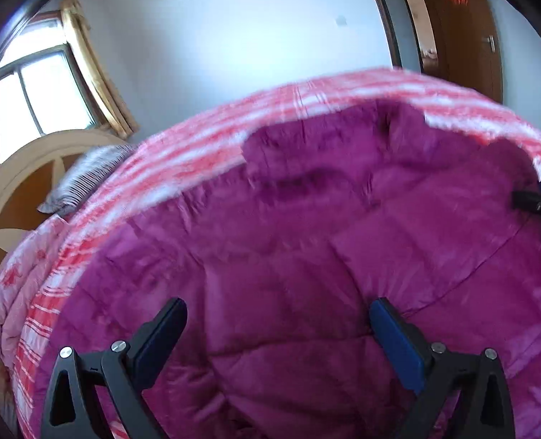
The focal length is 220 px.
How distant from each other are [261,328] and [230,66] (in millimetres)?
2044

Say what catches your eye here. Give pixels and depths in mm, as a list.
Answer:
- jacket (311, 258): 144 mm
- collar (311, 161): 245 mm

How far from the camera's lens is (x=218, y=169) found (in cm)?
34.2

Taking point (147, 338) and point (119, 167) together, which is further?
point (119, 167)

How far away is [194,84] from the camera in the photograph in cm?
162.9

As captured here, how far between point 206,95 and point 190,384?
2092 millimetres

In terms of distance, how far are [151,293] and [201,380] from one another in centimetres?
8.8

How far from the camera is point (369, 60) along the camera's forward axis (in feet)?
4.88

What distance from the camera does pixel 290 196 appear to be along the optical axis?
0.20 meters

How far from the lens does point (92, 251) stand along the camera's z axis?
321 millimetres

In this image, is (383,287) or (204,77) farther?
(204,77)

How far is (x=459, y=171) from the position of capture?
0.15 meters

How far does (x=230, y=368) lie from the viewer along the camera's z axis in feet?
0.32

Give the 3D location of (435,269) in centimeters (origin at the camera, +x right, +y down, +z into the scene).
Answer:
(10.3, 2.9, 10.6)

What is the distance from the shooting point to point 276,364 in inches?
3.74

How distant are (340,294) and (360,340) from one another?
30 millimetres

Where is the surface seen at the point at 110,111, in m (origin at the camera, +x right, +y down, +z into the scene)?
(-1.181, -0.819, 1.156)

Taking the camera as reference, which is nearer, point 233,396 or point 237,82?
point 233,396
